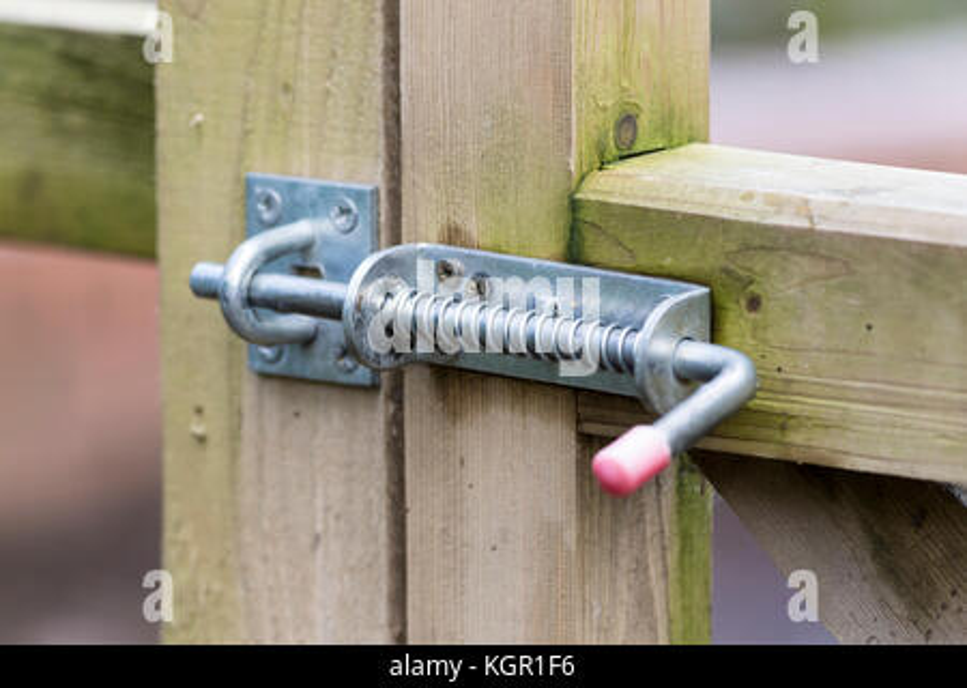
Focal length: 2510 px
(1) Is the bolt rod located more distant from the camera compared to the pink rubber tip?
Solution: yes
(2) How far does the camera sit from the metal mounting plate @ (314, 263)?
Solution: 1055 millimetres
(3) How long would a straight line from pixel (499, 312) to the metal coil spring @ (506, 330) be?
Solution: 9 millimetres
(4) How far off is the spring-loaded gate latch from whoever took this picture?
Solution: 961 millimetres
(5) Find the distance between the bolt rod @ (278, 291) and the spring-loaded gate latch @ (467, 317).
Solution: 89 millimetres
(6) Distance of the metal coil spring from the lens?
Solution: 951 millimetres
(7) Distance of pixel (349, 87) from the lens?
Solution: 1050 millimetres
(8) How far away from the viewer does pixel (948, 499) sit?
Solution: 979 millimetres
